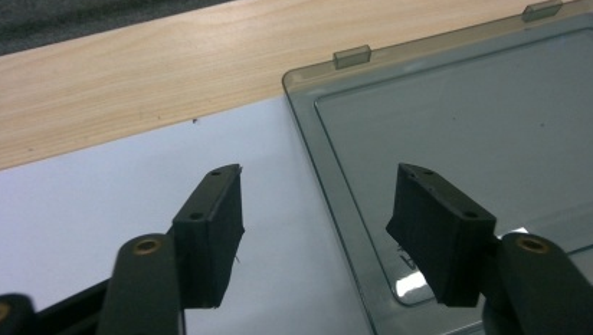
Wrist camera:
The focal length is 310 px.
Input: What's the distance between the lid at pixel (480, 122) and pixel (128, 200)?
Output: roughly 18.1 cm
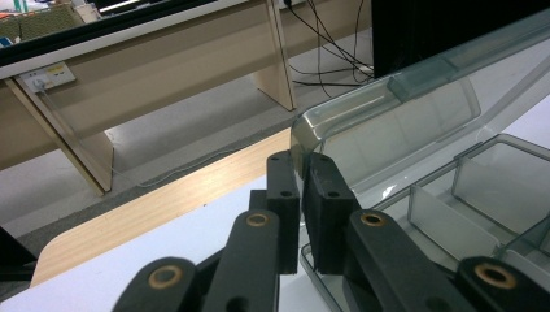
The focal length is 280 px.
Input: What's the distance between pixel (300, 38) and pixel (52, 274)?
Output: roughly 154.9 cm
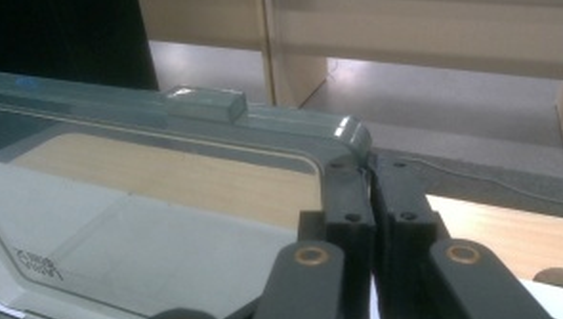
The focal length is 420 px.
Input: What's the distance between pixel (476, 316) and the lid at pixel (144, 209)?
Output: roughly 15.2 cm
